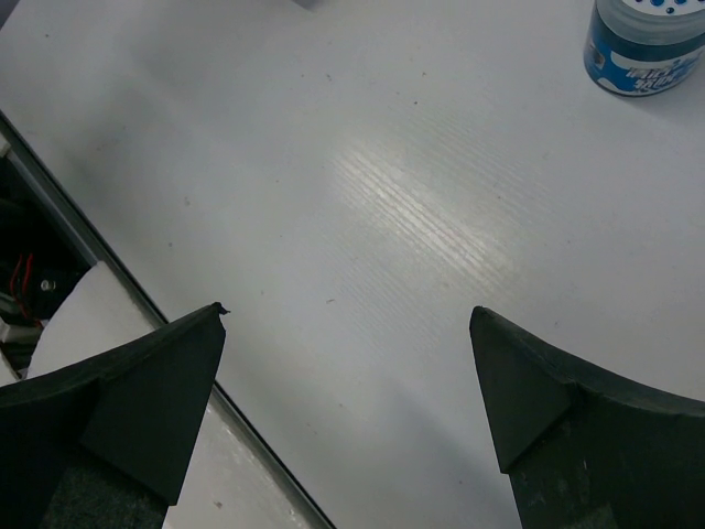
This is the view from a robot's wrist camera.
Where is the round blue-splash tin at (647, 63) left-right relative to the gripper fingers, and how far?
[a] 15.8 cm to the right
[b] 15.8 cm to the left
[a] 15.8 cm to the right
Is the gripper going to be short of the round blue-splash tin even after moving 9 cm in the direction it points?
[a] Yes
[b] No
[a] Yes
